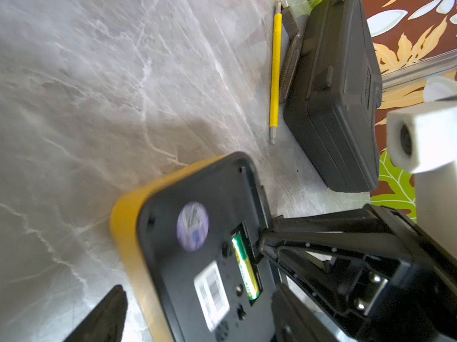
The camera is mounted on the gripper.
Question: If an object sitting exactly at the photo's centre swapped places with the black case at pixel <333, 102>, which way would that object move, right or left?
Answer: right

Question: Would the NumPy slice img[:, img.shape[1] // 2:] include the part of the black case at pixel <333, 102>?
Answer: yes

